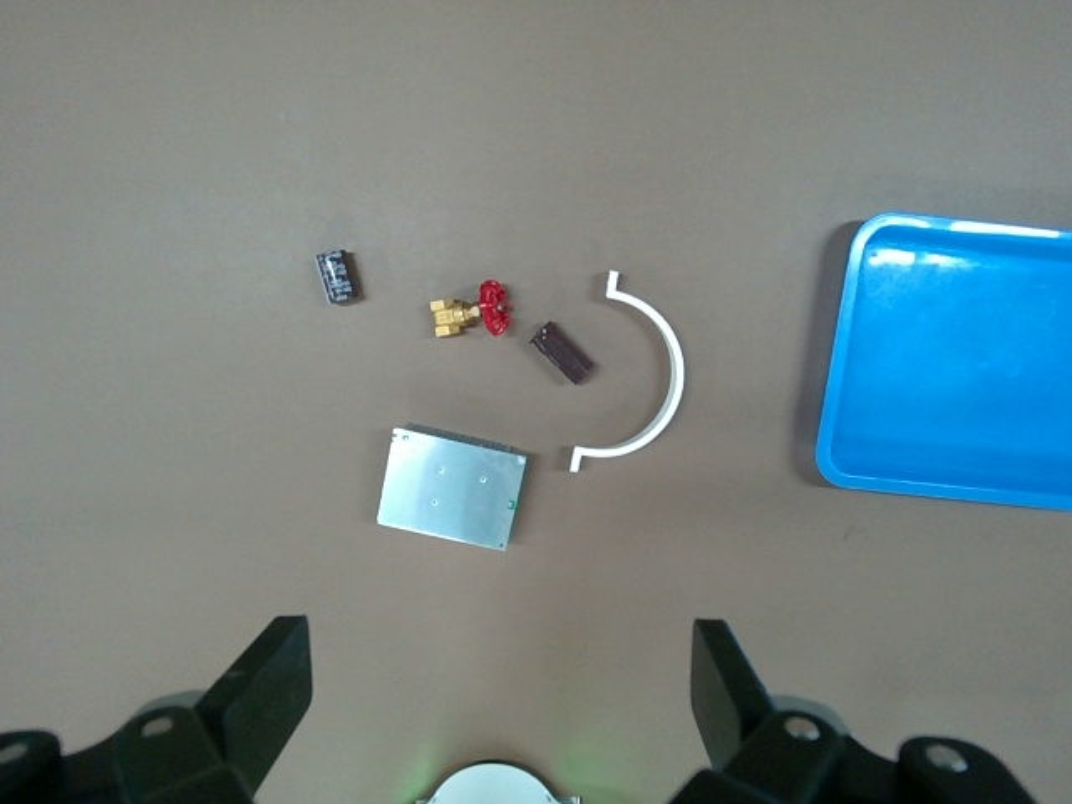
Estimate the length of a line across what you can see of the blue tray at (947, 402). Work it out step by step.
True span ≈ 26.2 cm
Edges: (942, 496), (970, 221)
Apparent span = sqrt((970 - 942)^2 + (496 - 221)^2) = 276 px
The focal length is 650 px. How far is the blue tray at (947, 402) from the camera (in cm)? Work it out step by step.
Distance = focal length * true span / apparent span = 650 * 26.2 / 276 = 61.7 cm
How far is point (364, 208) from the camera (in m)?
0.62
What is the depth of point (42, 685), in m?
0.70
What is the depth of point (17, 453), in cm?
66.1
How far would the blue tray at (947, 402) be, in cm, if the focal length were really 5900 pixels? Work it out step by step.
Distance = focal length * true span / apparent span = 5900 * 26.2 / 276 = 560.1 cm
